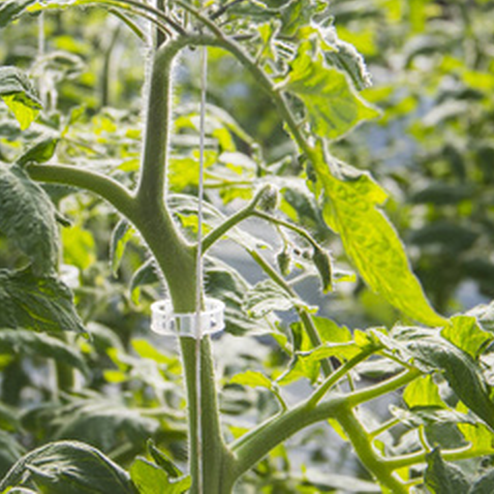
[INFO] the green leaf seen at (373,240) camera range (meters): 0.559
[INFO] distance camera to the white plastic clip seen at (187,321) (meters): 0.618
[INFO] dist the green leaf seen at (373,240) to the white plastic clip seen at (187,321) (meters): 0.094
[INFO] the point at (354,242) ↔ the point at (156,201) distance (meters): 0.096
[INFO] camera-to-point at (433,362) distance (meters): 0.582
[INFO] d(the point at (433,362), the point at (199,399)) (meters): 0.100
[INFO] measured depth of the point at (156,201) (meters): 0.624
